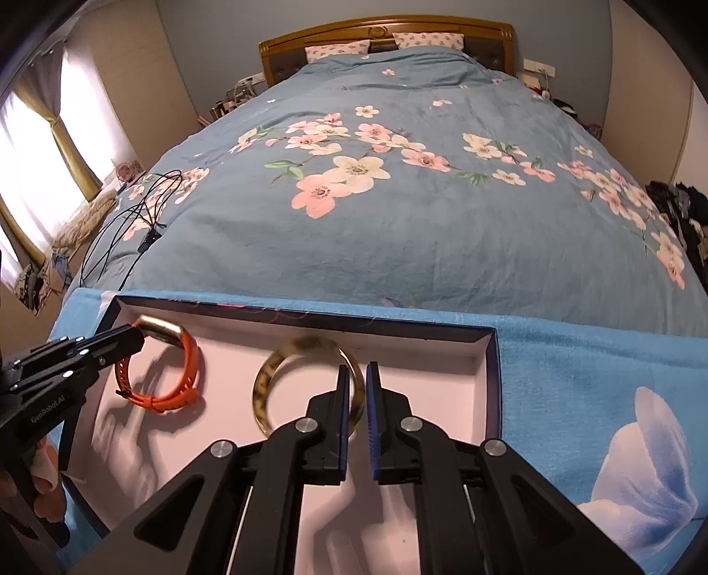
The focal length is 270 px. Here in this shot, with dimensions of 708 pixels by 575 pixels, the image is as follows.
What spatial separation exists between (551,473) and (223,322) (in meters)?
0.21

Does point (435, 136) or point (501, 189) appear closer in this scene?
point (501, 189)

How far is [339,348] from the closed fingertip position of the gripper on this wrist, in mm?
22

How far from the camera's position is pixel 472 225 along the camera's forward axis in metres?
0.28

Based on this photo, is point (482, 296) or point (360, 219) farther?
point (360, 219)

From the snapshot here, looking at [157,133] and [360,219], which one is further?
[157,133]

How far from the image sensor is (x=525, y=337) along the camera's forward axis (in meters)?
0.13

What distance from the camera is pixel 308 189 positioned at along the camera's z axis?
341 mm

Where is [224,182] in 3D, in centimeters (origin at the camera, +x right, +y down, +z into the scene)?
(-22.6, -21.3, 39.6)

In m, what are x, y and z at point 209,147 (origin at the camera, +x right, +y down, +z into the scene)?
(-0.511, -0.560, 0.734)

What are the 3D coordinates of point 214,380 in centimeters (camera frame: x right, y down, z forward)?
(-8.9, 4.7, 15.1)

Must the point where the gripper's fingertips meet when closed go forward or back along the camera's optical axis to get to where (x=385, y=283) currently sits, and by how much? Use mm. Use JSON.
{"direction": "forward", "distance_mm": 150}

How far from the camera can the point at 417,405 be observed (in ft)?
0.42

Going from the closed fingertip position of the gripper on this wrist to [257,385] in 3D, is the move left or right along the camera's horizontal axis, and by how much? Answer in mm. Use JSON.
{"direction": "left", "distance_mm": 55}

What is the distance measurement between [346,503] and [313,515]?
0.02 m

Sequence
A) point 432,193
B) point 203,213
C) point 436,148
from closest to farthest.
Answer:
point 432,193
point 203,213
point 436,148

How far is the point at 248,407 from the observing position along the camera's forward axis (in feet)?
0.46

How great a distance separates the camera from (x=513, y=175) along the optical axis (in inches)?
14.56

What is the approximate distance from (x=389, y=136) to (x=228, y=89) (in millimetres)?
2258

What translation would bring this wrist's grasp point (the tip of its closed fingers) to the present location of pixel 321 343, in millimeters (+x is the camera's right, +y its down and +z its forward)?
(-19, -17, 15)

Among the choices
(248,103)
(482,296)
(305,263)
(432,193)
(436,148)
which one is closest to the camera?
(482,296)

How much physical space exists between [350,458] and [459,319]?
0.09 meters

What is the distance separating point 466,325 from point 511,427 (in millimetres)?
58

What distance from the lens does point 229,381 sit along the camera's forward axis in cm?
14.9

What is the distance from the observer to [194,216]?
14.61 inches

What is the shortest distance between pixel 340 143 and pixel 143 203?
0.66 metres

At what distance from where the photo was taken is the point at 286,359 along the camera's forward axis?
0.15 metres
